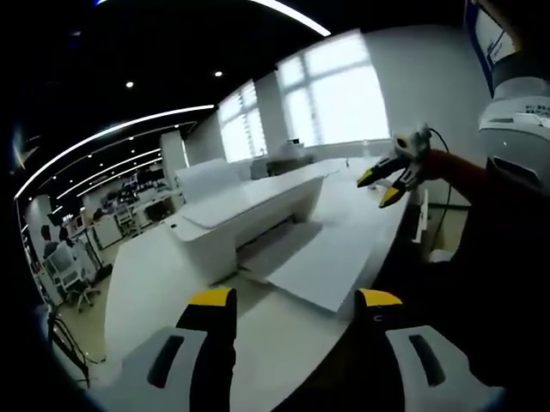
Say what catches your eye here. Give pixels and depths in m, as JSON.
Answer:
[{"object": "printer", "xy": [249, 210], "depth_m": 0.336}, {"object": "white table", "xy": [155, 283], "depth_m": 0.373}, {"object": "paper", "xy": [322, 266], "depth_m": 0.309}]

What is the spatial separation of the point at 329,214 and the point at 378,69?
96.02 inches

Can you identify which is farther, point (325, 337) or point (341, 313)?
point (341, 313)

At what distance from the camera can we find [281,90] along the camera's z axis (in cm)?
278.1

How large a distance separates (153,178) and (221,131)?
280.1 centimetres

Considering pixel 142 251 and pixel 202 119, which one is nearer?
pixel 142 251

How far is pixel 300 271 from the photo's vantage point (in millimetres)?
311

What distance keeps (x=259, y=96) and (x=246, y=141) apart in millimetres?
1084

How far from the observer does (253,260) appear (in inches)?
15.21

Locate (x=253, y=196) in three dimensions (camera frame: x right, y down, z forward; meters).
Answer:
(-0.089, -0.026, 0.416)

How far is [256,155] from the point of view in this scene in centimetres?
376.6

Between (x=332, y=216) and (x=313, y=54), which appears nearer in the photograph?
(x=332, y=216)

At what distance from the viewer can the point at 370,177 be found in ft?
1.087

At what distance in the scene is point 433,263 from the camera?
1.160 feet

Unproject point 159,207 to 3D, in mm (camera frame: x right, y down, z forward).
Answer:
(-2792, -15, 3088)

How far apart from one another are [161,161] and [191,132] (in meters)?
1.482

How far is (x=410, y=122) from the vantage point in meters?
1.781

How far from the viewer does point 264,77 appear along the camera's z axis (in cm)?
285.0
